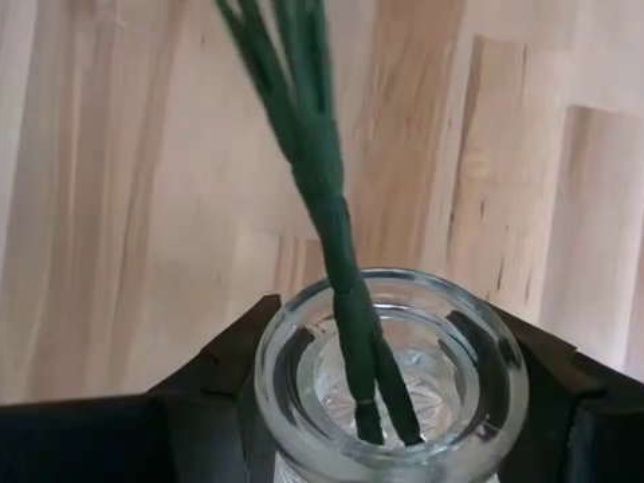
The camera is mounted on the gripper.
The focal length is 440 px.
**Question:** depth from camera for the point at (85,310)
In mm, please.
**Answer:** 179

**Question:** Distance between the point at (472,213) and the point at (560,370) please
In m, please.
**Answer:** 0.128

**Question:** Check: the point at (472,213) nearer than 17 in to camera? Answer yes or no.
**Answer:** Yes

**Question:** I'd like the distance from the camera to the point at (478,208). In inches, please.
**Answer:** 7.3

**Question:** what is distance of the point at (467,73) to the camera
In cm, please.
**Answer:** 18.5

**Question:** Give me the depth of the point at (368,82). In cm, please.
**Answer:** 18.3

